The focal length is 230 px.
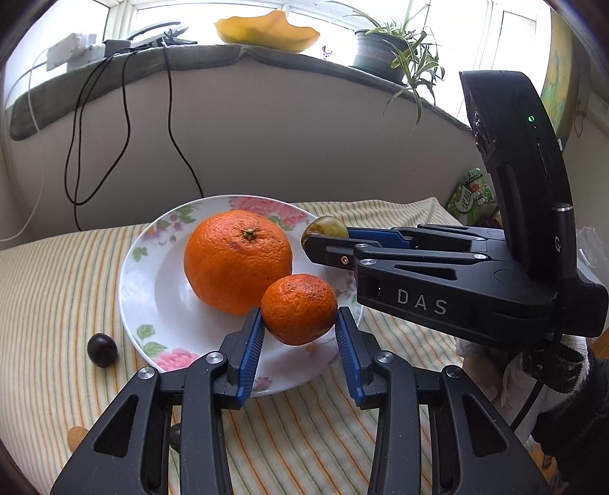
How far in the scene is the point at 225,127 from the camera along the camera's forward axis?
30.6 cm

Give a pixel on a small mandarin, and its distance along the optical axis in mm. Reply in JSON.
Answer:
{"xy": [299, 308], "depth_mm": 106}

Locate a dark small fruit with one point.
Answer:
(102, 350)

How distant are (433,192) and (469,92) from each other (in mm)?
658

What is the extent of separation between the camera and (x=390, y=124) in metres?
0.408

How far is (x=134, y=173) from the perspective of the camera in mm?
282

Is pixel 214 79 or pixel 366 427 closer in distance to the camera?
pixel 366 427

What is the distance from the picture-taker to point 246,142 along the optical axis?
1.110ft

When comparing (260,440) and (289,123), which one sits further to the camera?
(289,123)

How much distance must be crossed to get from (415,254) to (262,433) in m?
0.131

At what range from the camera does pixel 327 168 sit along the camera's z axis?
0.435 metres

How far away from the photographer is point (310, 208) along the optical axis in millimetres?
284

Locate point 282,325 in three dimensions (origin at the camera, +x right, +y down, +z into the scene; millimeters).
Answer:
(-8, 34, 107)

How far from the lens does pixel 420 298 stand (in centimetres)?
7.2

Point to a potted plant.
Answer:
[385,50]

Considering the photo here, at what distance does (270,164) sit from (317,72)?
18.0 centimetres

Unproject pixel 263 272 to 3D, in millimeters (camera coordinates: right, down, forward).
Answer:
(-21, 11, 133)

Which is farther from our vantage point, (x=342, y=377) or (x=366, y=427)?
(x=342, y=377)

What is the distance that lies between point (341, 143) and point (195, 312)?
387mm

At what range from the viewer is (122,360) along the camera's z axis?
115 mm
